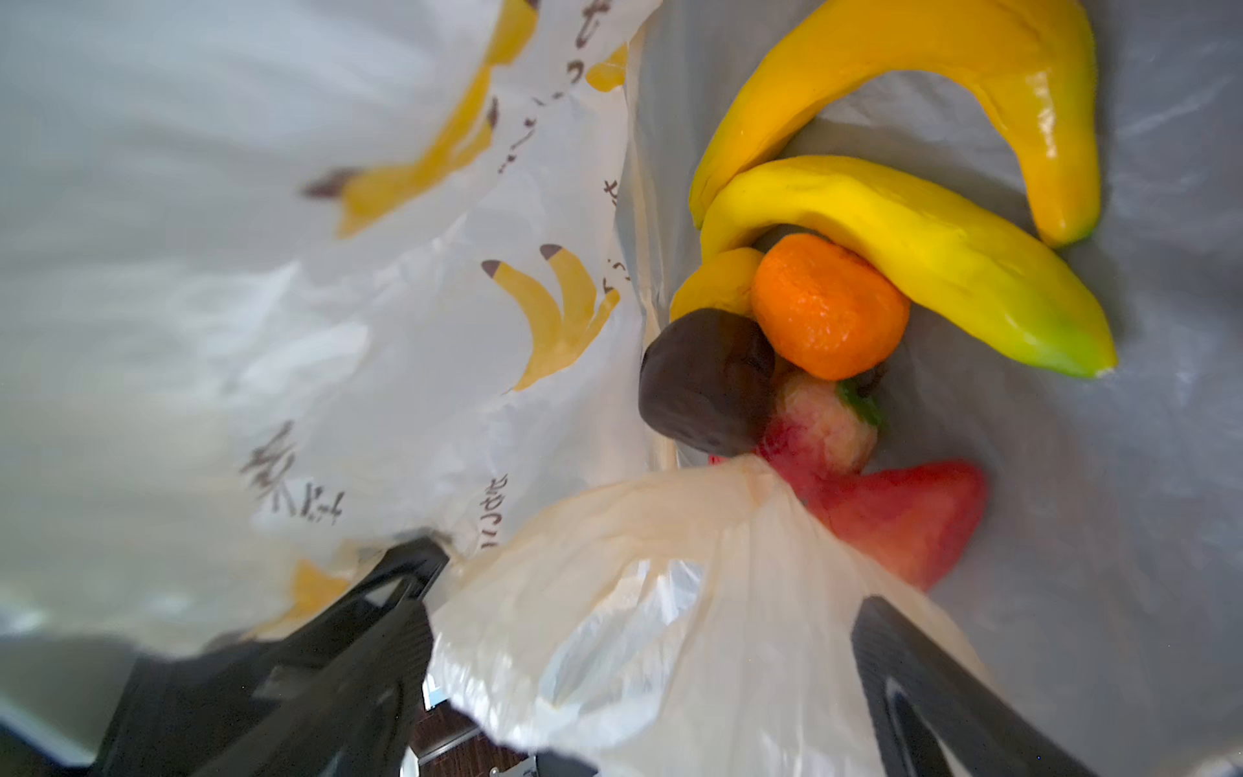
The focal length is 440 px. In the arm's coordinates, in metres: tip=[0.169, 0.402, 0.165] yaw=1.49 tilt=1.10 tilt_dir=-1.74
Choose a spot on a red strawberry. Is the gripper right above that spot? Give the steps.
Red strawberry: at (908, 511)
Where the gripper would land: (1007, 456)
Gap right in the image ~ -0.010 m
Gap up in the image ~ -0.017 m
Image right, in the arm's axes = (cos(yaw), sin(yaw)) = (cos(1.49), sin(1.49)) = (0.081, 0.997)
Image up, in the arm's axes = (-sin(yaw), cos(yaw)) = (-0.997, 0.081)
Move = gap right * image right + gap up * image up = -0.010 * (0.081, 0.997) + (-0.017) * (-0.997, 0.081) = (0.016, -0.011) m
Target = tip + move = (0.169, 0.402) + (0.016, -0.011) = (0.185, 0.391) m
Distance to move = sqrt(0.016**2 + (-0.011)**2) = 0.019 m
Lined up (within 0.02 m)? 0.019 < 0.02, so yes
